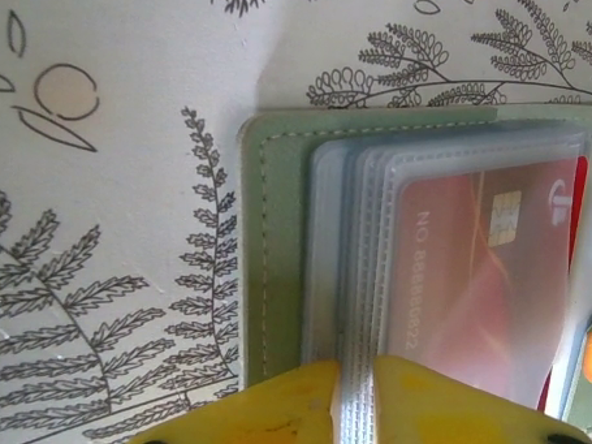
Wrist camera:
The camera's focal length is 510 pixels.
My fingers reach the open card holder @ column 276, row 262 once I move 1 centimeter left, 2 centimeters up and 0 centimeters forward.
